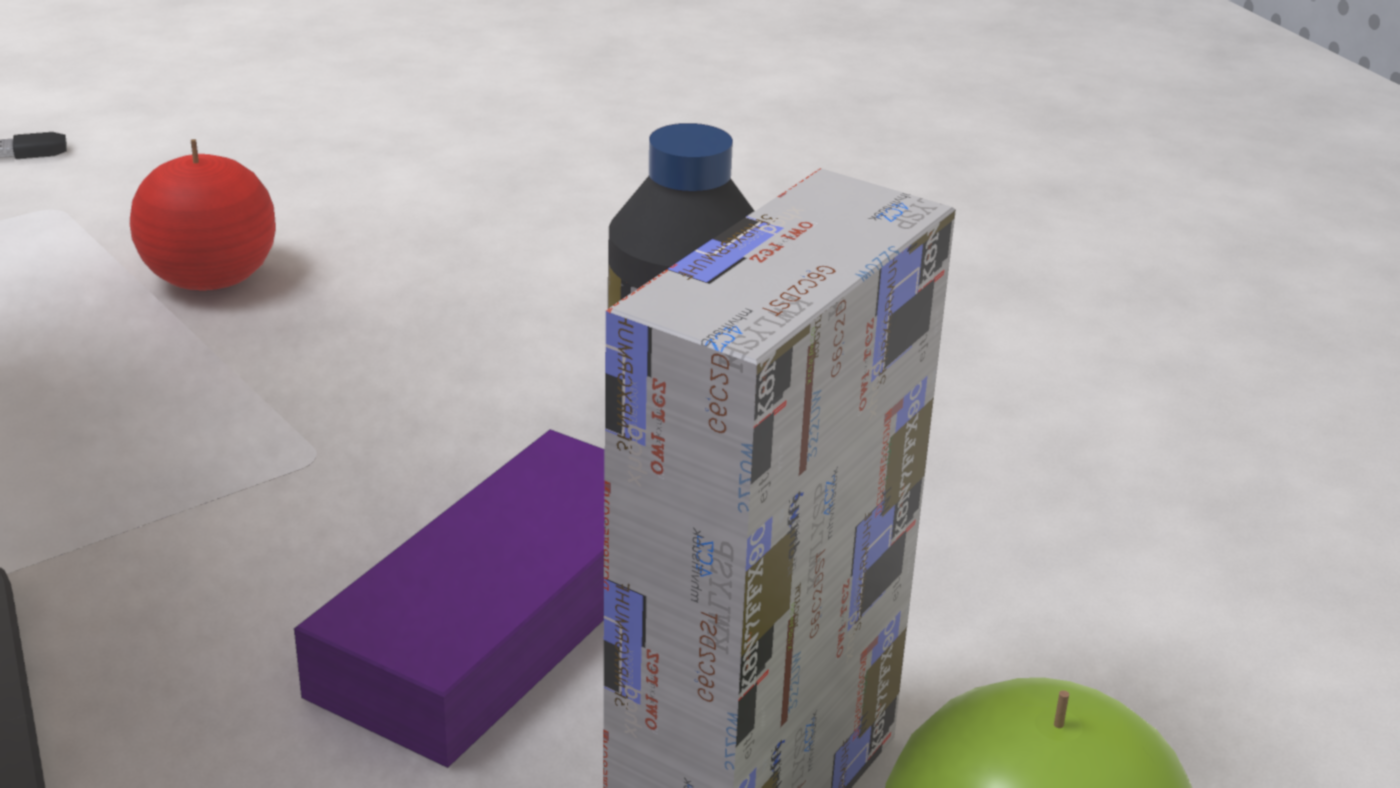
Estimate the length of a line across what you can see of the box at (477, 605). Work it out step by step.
Physical size: about 6.5 cm
Endpoints: (419, 530), (537, 682)
Apparent size = sqrt((537 - 419)^2 + (682 - 530)^2) = 192 px
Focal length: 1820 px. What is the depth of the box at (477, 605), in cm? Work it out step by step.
Distance = focal length * physical size / apparent size = 1820 * 6.5 / 192 = 61.6 cm
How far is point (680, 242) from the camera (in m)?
0.645
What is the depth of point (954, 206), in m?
0.884
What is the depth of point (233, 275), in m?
0.771
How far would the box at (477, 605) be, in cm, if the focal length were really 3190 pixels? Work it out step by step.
Distance = focal length * physical size / apparent size = 3190 * 6.5 / 192 = 108.0 cm
